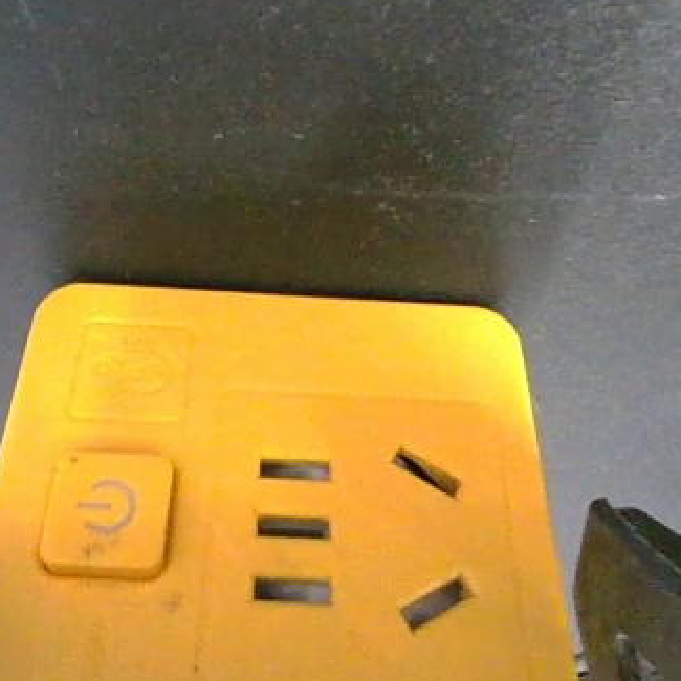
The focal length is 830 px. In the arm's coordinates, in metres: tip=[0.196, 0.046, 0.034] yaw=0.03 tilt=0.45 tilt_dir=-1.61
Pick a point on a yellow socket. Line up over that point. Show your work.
Yellow socket: pixel (279, 533)
Spot straight below the gripper: (295, 343)
Error right in the picture ≈ 0.000 m
Error up in the picture ≈ 0.015 m (measured in the arm's xy plane; from this camera angle, the point appears below the landing spot)
Picture right, in the arm's axes = (cos(yaw), sin(yaw)) = (cos(0.03), sin(0.03)) = (1.000, 0.030)
Picture up, in the arm's axes = (-sin(yaw), cos(yaw)) = (-0.030, 1.000)
Move = error right * picture right + error up * picture up = 0.000 * (1.000, 0.030) + 0.015 * (-0.030, 1.000) = (0.000, 0.015) m
New position = tip + move = (0.196, 0.046) + (0.000, 0.015) = (0.196, 0.061) m
Length of the move = sqrt(0.000^2 + 0.015^2) = 0.015 m
Lined up already (within 0.02 m)? 0.015 < 0.02, so yes
